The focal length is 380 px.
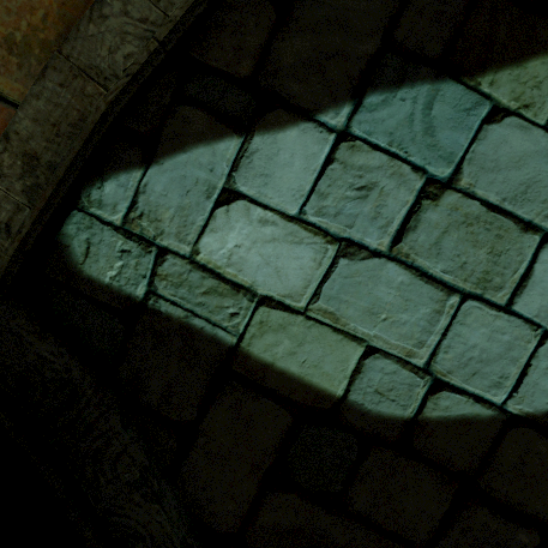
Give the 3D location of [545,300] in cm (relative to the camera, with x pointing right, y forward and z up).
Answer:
(116, 182, -11)

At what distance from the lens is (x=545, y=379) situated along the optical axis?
1860mm

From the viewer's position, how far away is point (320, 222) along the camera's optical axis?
173 cm

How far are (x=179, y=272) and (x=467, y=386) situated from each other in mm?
1393

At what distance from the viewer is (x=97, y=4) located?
1511 millimetres

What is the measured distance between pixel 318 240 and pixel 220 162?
1.84ft

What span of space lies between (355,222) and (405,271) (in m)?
0.31

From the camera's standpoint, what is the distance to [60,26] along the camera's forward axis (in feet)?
5.02

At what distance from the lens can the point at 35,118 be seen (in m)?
1.55

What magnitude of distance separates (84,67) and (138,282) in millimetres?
957

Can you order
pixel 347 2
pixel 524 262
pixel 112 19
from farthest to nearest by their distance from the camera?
pixel 524 262 → pixel 347 2 → pixel 112 19

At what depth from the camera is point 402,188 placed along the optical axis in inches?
68.6

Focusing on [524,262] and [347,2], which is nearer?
[347,2]

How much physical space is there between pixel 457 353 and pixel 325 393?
610mm

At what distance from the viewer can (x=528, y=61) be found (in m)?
1.71

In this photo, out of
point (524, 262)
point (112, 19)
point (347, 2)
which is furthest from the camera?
point (524, 262)

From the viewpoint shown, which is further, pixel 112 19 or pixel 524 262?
pixel 524 262

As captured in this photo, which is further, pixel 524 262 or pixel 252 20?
pixel 524 262

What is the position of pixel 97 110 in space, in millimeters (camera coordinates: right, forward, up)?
(-747, 1530, 690)

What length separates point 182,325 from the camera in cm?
176

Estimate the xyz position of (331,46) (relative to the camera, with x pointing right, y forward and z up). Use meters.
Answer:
(0.24, 1.66, 0.98)

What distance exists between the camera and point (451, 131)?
1721 millimetres

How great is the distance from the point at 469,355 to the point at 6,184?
219cm
